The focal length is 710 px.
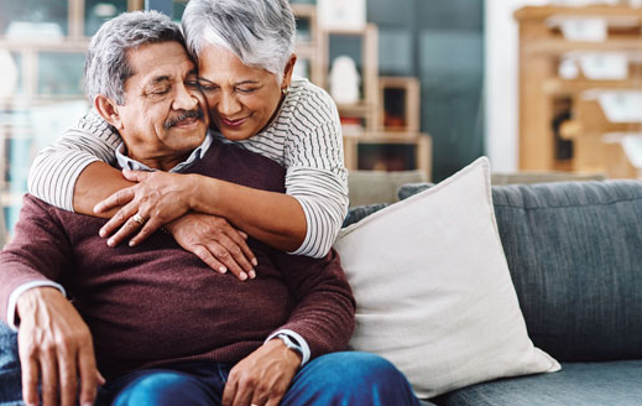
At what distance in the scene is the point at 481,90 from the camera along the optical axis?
5962mm

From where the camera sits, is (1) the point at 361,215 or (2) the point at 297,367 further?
(1) the point at 361,215

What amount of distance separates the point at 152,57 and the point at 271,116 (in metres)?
0.27

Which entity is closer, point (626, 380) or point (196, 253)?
point (196, 253)

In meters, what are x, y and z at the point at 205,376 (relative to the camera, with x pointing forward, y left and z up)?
(1.25, 0.20, -0.30)

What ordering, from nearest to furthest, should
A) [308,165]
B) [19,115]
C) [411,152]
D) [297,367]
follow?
[297,367]
[308,165]
[19,115]
[411,152]

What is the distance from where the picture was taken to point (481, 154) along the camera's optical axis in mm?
5958

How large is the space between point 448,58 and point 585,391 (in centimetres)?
478

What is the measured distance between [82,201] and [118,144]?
22 cm

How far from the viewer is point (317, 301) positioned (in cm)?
136

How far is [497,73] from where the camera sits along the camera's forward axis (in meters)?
5.96

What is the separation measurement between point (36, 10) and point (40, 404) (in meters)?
3.94

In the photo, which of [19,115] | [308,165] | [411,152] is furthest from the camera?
[411,152]

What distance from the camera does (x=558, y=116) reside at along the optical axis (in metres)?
5.78

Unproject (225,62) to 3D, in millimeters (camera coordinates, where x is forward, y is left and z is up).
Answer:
(1407, 188, 277)

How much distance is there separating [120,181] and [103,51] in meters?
0.26

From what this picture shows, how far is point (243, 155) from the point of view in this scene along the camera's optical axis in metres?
1.47

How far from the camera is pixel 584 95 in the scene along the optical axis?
5.55 m

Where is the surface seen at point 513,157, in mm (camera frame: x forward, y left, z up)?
(5890, -1580, 370)

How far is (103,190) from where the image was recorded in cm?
133

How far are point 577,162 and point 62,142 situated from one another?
471cm

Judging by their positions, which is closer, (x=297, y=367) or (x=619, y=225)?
(x=297, y=367)

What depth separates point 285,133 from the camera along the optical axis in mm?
1486
